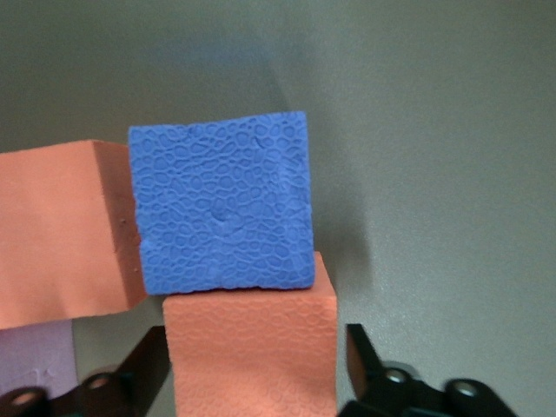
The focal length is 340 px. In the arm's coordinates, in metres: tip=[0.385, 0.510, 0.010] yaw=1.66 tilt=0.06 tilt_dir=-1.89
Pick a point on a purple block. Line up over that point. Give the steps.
Purple block: pixel (38, 358)
Where the gripper would land: (257, 332)
Gap right in the image ≈ -0.103 m
Gap up in the image ≈ -0.009 m
Image right, in the arm's axes = (cos(yaw), sin(yaw)) = (cos(1.66), sin(1.66)) = (-0.089, 0.996)
Image up, in the arm's axes = (-sin(yaw), cos(yaw)) = (-0.996, -0.089)
Move = gap right * image right + gap up * image up = -0.103 * (-0.089, 0.996) + (-0.009) * (-0.996, -0.089) = (0.018, -0.102) m
Target = tip + move = (0.385, 0.510) + (0.018, -0.102) = (0.403, 0.408) m
Length of the move = sqrt(0.018^2 + (-0.102)^2) = 0.104 m
Lined up already (within 0.02 m)? 0.104 >= 0.02, so no
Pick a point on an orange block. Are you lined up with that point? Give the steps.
Orange block: pixel (250, 347)
Where the gripper would land: (257, 332)
Gap right in the image ≈ 0.003 m
Gap up in the image ≈ 0.018 m, ignoring height (the point only appears below the landing spot because of the viewpoint)
Image right, in the arm's axes = (cos(yaw), sin(yaw)) = (cos(1.66), sin(1.66)) = (-0.089, 0.996)
Image up, in the arm's axes = (-sin(yaw), cos(yaw)) = (-0.996, -0.089)
Move = gap right * image right + gap up * image up = 0.003 * (-0.089, 0.996) + 0.018 * (-0.996, -0.089) = (-0.018, 0.001) m
Target = tip + move = (0.385, 0.510) + (-0.018, 0.001) = (0.367, 0.511) m
Length of the move = sqrt((-0.018)^2 + 0.001^2) = 0.018 m
Lined up (within 0.02 m)? 0.018 < 0.02, so yes
